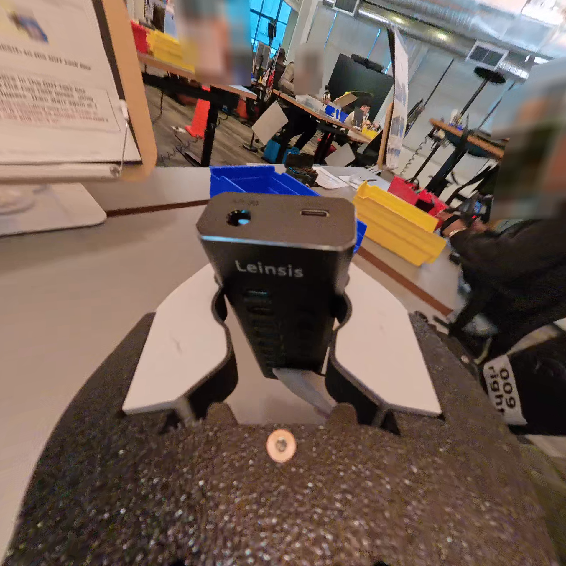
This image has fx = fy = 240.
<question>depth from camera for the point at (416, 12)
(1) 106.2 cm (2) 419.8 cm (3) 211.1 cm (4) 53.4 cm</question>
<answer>2</answer>
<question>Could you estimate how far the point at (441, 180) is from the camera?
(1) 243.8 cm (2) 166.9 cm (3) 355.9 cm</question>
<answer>1</answer>
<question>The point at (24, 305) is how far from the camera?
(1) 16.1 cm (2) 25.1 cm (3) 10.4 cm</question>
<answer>2</answer>
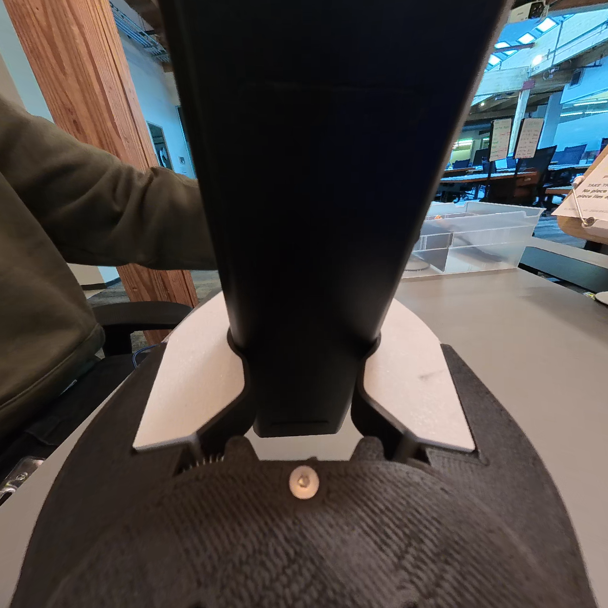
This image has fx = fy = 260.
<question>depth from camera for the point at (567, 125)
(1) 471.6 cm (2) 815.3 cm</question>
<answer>1</answer>
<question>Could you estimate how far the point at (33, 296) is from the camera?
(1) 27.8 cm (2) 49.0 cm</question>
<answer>1</answer>
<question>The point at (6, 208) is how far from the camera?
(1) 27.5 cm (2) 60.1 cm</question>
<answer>1</answer>
